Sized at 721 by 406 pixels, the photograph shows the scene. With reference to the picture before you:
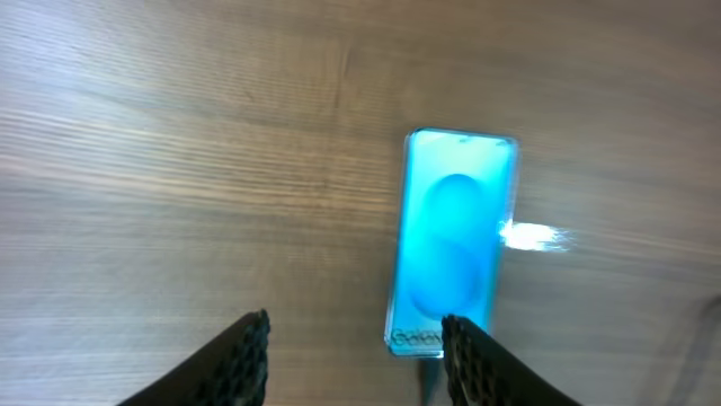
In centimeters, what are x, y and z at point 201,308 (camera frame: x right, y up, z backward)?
(-9.3, -6.1, -21.1)

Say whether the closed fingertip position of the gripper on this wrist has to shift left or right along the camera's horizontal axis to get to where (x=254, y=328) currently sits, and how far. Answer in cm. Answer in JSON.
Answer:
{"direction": "left", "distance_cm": 2.5}

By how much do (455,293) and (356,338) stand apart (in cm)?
7.0

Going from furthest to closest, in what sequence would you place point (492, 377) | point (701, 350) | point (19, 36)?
point (701, 350) → point (19, 36) → point (492, 377)

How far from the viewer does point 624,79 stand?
24.8cm

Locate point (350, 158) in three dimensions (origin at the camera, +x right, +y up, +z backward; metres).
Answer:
(-0.006, 0.027, -0.216)

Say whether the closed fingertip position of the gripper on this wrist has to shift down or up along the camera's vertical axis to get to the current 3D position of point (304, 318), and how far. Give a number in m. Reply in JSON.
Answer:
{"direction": "down", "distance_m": 0.037}

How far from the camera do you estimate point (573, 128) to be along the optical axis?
245 millimetres

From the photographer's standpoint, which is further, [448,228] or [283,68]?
[448,228]

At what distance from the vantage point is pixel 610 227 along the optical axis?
0.867ft

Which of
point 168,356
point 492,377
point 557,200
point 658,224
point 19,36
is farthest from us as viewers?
point 658,224

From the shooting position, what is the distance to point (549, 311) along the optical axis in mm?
265

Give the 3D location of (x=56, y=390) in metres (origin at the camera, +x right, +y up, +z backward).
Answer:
(-0.169, -0.104, -0.201)

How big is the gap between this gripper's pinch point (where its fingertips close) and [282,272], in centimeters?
13.1

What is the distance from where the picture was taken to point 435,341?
241 mm

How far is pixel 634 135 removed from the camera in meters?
0.257

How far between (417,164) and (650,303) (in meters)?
0.229

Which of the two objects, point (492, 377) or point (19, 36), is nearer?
point (492, 377)

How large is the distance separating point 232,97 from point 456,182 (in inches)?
5.47

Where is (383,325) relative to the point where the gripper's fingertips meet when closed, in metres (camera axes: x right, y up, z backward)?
(0.015, -0.045, -0.142)

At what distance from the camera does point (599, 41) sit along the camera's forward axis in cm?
24.0

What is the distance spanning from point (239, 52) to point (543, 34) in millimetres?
187

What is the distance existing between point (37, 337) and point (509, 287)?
0.284m

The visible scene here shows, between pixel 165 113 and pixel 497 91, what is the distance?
7.65 inches

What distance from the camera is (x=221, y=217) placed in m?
0.206

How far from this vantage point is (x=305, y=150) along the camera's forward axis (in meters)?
0.210
